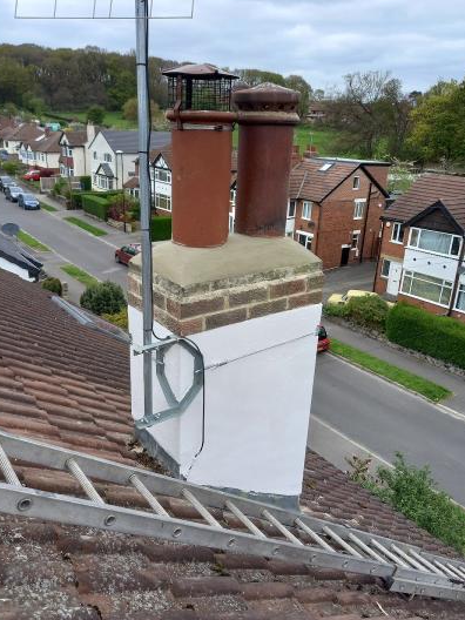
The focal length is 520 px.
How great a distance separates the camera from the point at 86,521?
7.11 ft

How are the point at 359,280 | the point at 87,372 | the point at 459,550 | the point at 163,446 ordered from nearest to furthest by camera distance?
the point at 163,446, the point at 87,372, the point at 459,550, the point at 359,280

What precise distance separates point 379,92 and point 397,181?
1997 cm

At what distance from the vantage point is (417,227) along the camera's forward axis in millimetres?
27790

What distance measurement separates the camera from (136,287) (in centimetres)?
354

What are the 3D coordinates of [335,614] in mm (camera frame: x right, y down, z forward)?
(644, 1911, 3238)

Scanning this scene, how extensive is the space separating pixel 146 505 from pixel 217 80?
2.63 meters

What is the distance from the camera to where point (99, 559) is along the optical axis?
7.79 ft

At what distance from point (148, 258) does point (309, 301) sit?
127 centimetres

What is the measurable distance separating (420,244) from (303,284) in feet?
85.7

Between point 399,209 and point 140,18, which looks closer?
point 140,18

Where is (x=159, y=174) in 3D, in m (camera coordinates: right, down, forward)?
(-6.29, -11.63, 44.52)

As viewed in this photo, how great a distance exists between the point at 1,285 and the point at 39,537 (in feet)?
29.5

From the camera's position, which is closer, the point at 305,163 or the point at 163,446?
the point at 163,446

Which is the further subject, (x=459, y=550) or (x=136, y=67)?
(x=459, y=550)

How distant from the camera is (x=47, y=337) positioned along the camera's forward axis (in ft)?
23.2

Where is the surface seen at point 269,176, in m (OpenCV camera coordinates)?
(0.28, -1.00, 3.88)

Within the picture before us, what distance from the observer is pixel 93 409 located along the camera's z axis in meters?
4.56

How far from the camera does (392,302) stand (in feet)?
99.7

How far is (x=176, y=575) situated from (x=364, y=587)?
2.00 m

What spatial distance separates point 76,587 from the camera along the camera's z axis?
2.10 meters

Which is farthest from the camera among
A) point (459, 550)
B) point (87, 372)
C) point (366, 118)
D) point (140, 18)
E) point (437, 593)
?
point (366, 118)

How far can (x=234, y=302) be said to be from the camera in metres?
3.36
